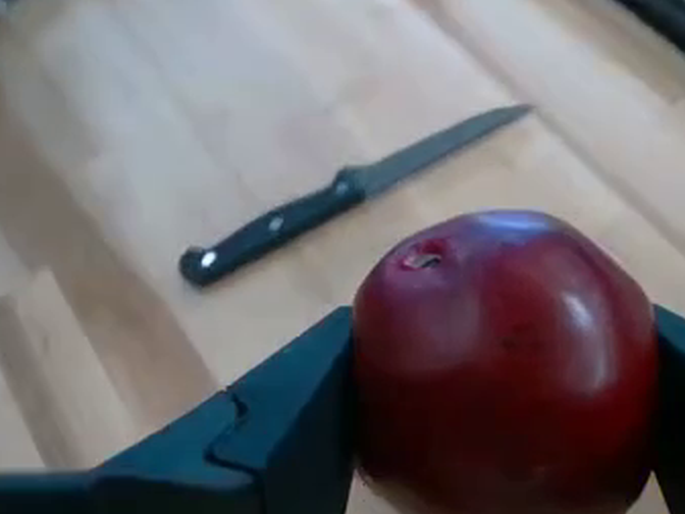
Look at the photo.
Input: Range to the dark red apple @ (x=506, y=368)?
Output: 3.1 in
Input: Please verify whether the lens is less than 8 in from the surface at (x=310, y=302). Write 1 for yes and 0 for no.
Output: 0
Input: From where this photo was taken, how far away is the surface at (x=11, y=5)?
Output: 19.2 in
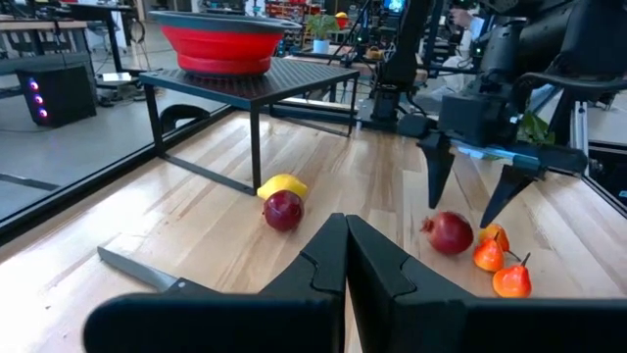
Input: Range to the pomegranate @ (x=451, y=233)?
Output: 13.9 in
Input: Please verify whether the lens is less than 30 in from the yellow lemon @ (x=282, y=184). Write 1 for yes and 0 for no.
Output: 1
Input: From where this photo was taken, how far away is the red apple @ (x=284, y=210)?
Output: 14.4 in
